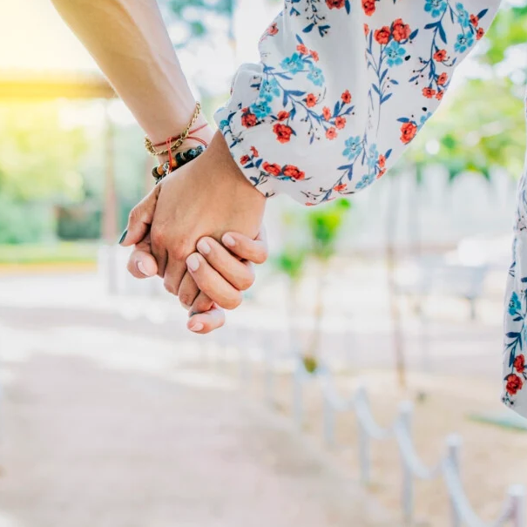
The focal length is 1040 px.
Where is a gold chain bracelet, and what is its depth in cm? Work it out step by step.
Position in the image: (172, 140)
Edges: (151, 154), (199, 117)
Apparent span = sqrt((199 - 151)^2 + (154 - 117)^2) = 61 px
Actual span: about 6.0 cm
Depth = focal length * actual span / apparent span = 1040 * 6.0 / 61 = 102.3 cm
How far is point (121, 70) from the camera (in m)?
0.97
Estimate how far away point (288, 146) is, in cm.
83.9
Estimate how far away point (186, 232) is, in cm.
95.1
